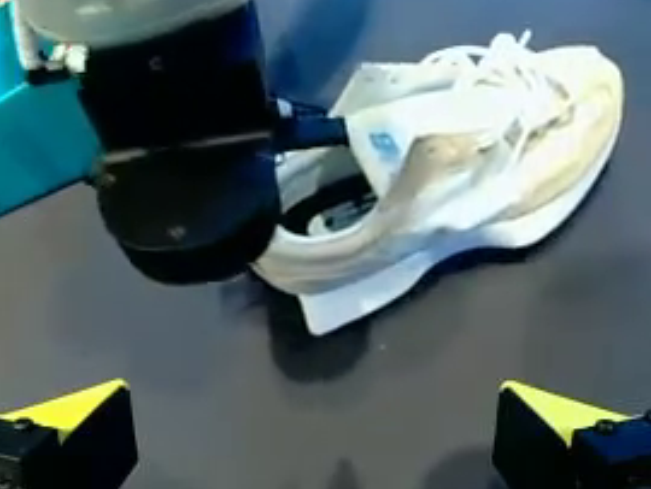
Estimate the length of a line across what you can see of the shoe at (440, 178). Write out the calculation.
True size ≈ 12.5 cm
Endpoints: (392, 66), (471, 250)
Size in pixels = √((471 - 392)² + (250 - 66)²) = 200 px
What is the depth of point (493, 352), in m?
0.304
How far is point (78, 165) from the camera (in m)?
0.526
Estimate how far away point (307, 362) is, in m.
0.338
